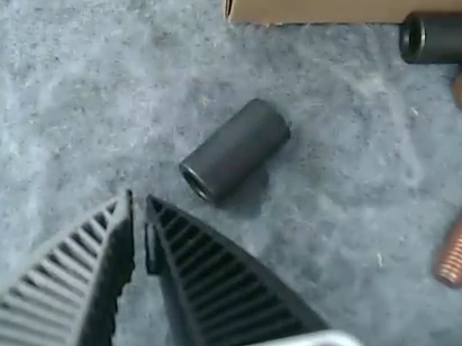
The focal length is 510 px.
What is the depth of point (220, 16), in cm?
18.9
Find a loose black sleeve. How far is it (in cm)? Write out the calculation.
Pixel: (235, 151)
Edge pixels: (216, 129), (254, 170)
Apparent size = √((254 - 216)² + (170 - 129)²) = 56 px
True size ≈ 1.7 cm
Distance from the camera = focal length · true size / apparent size = 510 · 1.7 / 56 = 15.5 cm
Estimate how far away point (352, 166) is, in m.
0.17
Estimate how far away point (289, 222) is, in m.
0.16
